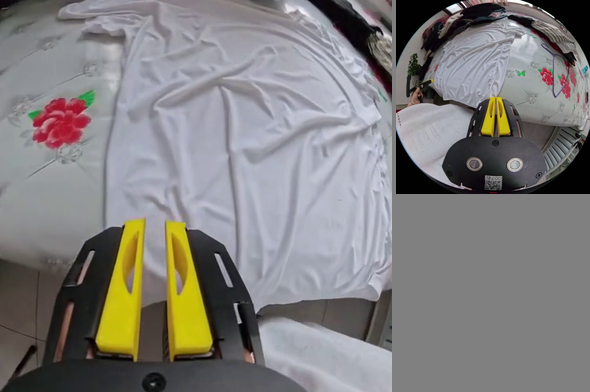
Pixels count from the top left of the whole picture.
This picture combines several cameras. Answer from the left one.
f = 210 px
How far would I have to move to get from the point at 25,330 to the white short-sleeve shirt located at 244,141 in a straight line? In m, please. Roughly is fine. 1.28m.
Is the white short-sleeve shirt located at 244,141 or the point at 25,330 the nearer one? The white short-sleeve shirt located at 244,141.
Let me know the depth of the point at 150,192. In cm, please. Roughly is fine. 22cm.
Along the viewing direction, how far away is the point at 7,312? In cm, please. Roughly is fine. 68cm.
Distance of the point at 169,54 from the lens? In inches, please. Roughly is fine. 11in.
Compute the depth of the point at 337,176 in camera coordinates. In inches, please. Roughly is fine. 11in.
